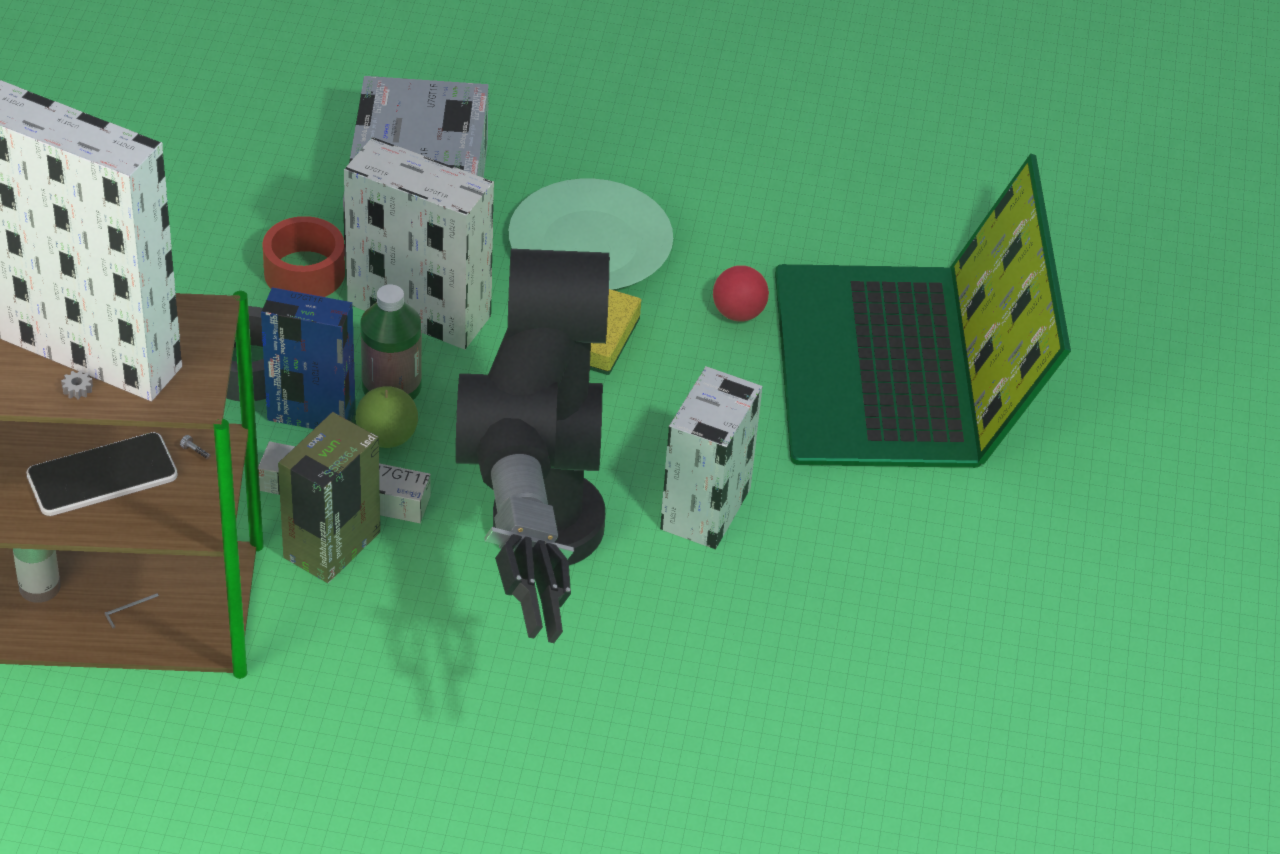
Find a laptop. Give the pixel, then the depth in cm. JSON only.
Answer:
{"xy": [924, 345], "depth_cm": 347.7}

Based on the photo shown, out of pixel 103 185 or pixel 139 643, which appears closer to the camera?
pixel 103 185

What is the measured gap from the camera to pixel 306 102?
374.1 cm

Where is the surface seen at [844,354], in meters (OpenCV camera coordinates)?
(0.241, -0.085, 3.461)

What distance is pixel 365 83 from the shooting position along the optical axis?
362.0 centimetres

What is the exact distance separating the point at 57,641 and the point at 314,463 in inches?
13.06

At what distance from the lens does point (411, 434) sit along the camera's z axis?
3.320 m

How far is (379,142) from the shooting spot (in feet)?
11.062

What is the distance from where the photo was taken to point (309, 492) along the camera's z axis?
3.104 meters

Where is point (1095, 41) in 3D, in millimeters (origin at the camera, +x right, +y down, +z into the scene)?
(606, -513, 3908)

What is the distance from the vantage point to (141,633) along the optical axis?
10.251 feet

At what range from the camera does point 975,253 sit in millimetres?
3515

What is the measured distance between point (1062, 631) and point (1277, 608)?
24.7 cm

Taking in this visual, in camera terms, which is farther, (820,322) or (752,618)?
(820,322)

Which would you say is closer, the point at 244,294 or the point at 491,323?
the point at 244,294

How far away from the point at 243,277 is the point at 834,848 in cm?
104.9

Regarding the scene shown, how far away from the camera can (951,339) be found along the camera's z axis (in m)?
3.488

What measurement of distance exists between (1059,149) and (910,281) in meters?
0.340
